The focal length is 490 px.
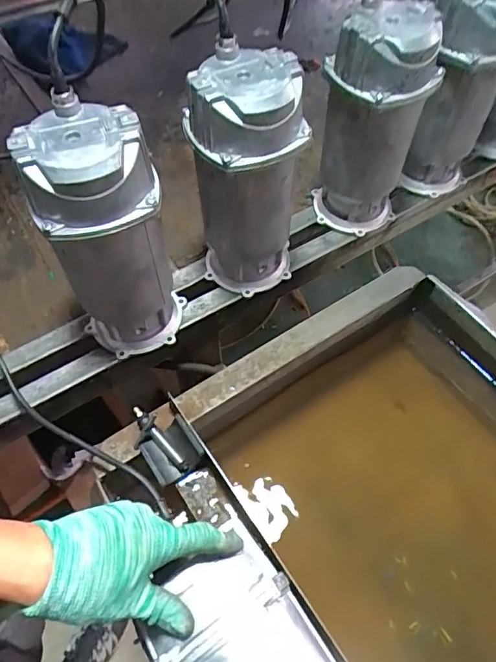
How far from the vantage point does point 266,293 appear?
741mm

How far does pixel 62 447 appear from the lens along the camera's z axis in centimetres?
129.1

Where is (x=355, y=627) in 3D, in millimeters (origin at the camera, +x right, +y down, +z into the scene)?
(146, 404, 666)

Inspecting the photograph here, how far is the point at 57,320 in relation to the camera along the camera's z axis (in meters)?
0.711

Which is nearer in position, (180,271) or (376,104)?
(376,104)

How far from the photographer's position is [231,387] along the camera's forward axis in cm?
64.8

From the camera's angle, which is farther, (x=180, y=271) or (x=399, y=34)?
(x=180, y=271)

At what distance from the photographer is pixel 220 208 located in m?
0.617

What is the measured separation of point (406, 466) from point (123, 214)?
584 mm

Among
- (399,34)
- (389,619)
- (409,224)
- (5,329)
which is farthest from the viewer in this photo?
(409,224)

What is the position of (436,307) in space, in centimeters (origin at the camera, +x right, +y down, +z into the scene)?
(29.8, -3.7, 77.5)

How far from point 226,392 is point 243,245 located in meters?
0.198

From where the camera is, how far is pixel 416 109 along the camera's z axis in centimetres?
62.3

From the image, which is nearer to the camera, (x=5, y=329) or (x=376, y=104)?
(x=376, y=104)

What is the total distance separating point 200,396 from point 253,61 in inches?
15.68

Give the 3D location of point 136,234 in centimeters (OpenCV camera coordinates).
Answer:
(-11.6, -10.0, 50.9)

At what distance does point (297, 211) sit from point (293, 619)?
0.610 m

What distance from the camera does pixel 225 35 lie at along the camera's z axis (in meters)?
0.517

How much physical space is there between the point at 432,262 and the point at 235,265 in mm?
1375

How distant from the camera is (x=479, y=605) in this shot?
26.61 inches

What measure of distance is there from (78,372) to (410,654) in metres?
0.579

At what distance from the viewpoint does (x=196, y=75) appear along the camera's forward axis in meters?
0.500

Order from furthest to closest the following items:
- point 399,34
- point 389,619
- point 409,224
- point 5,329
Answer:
1. point 409,224
2. point 5,329
3. point 389,619
4. point 399,34
